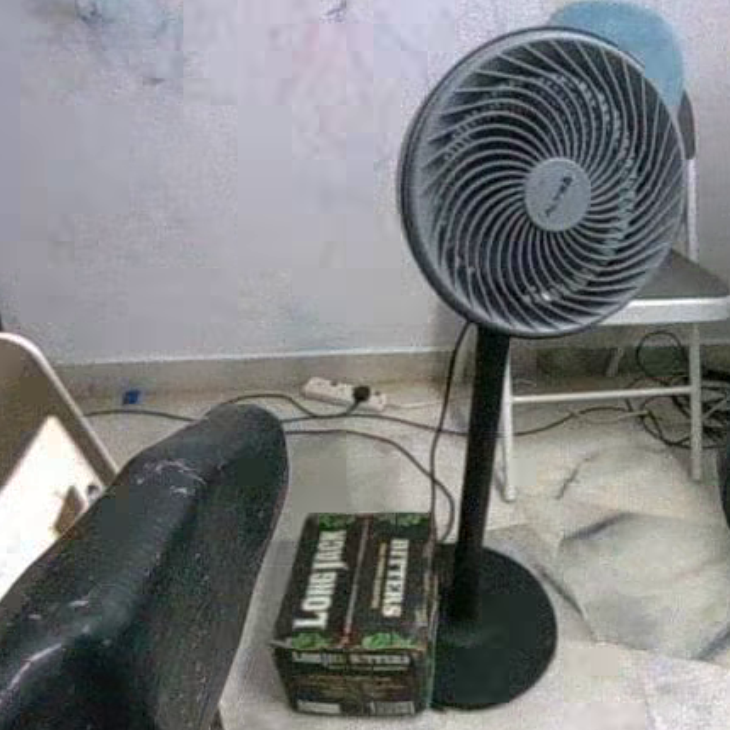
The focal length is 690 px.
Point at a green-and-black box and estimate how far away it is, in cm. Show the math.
Location: (357, 610)
Edges: (355, 513), (355, 715)
Size in the image = 715 - 513 = 202 px
Physical size ≈ 26.0 cm
Distance = focal length × physical size / size in the image = 690 × 26.0 / 202 = 88.8 cm
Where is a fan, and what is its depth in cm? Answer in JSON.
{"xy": [542, 184], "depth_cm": 58.2}
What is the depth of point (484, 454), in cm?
85.5
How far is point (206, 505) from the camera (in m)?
0.070
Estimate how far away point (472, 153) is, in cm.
56.7
